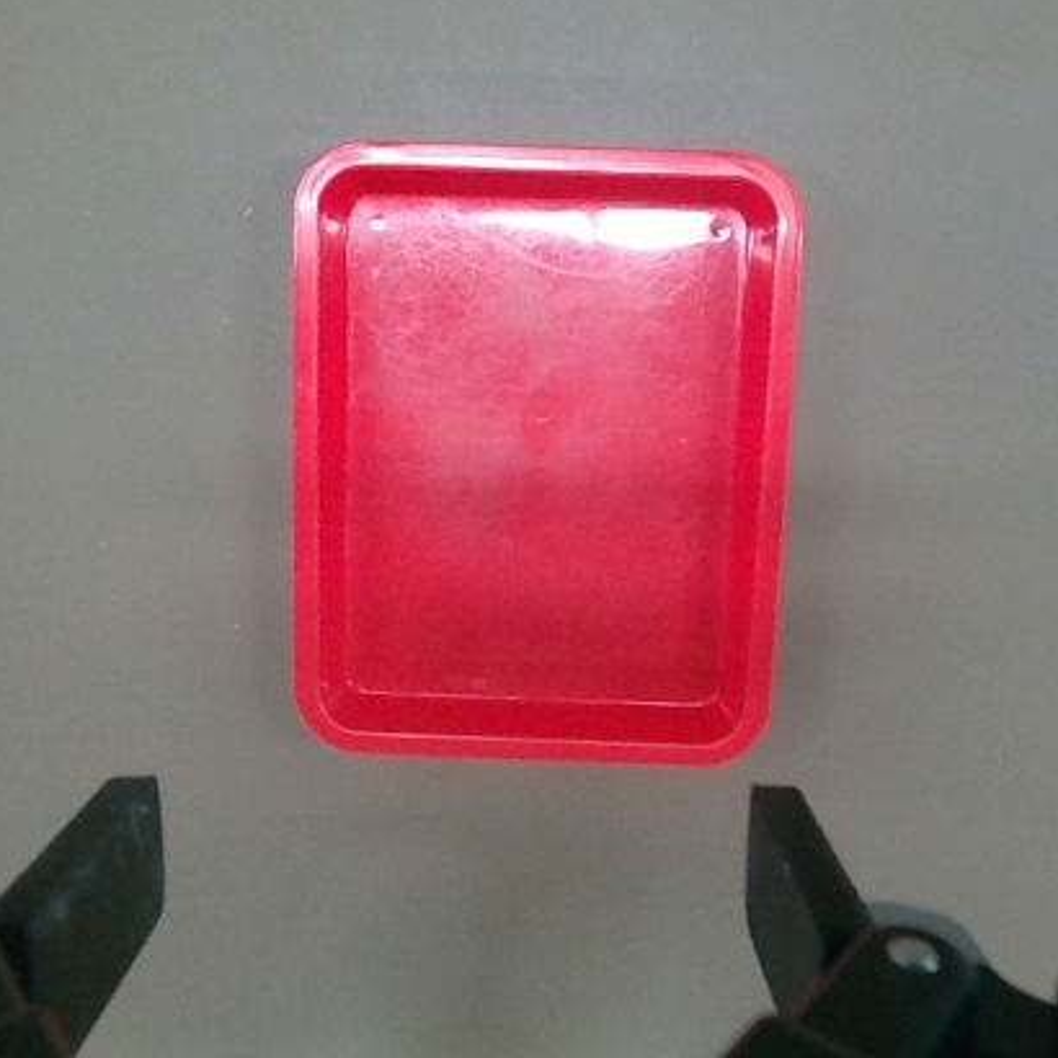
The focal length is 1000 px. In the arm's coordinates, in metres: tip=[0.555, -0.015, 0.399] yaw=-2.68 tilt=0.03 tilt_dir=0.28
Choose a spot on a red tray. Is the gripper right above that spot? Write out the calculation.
Red tray: at (550, 336)
Going straight down, the gripper lands at: (525, 469)
Error right in the picture ≈ 0.015 m
Error up in the picture ≈ 0.074 m
Picture right, in the arm's axes = (cos(yaw), sin(yaw)) = (cos(-2.68), sin(-2.68)) = (-0.895, -0.445)
Picture up, in the arm's axes = (-sin(yaw), cos(yaw)) = (0.445, -0.895)
Move = error right × picture right + error up × picture up = 0.015 × (-0.895, -0.445) + 0.074 × (0.445, -0.895) = (0.020, -0.073) m
New position = tip + move = (0.555, -0.015) + (0.020, -0.073) = (0.575, -0.088) m
Distance to move = √(0.020² + (-0.073)²) = 0.076 m
Lined up (within 0.02 m)? 0.076 ≥ 0.02, so no
